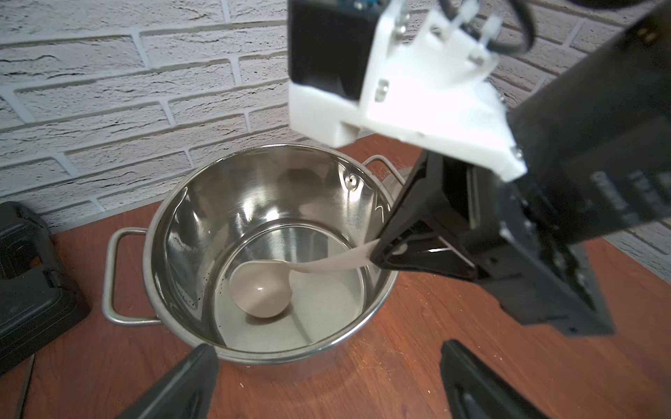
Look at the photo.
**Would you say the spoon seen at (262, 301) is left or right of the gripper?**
Left

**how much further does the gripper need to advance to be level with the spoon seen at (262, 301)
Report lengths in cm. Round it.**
18 centimetres

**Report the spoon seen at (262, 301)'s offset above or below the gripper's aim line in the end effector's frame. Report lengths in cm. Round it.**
16 centimetres down

